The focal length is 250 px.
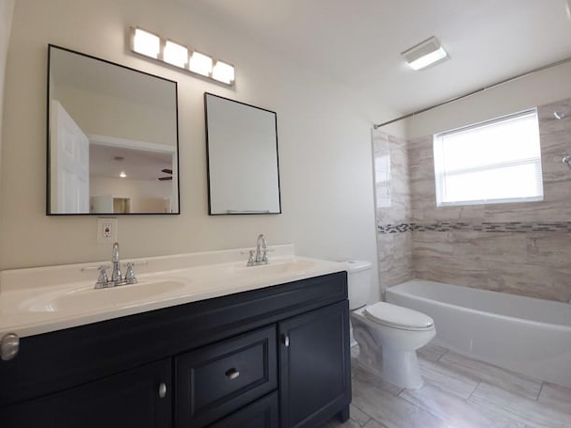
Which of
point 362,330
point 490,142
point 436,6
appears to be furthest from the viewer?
point 490,142

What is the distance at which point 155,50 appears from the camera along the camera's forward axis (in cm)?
131

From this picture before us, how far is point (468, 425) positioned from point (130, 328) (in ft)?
5.73

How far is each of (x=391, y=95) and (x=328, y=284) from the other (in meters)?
2.19

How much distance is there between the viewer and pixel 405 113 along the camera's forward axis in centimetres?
292

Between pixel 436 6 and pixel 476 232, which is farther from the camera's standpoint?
pixel 476 232

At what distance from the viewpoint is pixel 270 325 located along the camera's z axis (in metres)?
1.06

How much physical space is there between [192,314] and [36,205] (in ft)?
2.75

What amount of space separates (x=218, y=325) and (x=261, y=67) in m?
1.69

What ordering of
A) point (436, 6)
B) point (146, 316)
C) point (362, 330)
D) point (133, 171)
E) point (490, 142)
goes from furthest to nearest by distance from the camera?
point (490, 142)
point (362, 330)
point (436, 6)
point (133, 171)
point (146, 316)

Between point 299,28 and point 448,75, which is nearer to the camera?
point 299,28

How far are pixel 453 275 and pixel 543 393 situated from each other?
1.20 m

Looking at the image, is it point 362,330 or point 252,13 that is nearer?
point 252,13

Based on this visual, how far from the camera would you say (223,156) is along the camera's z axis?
153 centimetres

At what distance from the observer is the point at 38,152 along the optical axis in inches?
40.8

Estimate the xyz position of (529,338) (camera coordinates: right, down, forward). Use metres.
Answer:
(1.66, 0.85, 1.71)

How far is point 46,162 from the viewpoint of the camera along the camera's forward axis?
105 cm

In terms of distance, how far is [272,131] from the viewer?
1.75m

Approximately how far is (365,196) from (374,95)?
1.05 m

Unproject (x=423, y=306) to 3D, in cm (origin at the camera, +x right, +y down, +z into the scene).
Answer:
(122, 81, 220)

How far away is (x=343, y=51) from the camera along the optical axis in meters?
1.84

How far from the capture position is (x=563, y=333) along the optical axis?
5.24 feet

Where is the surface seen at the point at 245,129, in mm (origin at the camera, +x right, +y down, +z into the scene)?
(-264, -567, 1636)
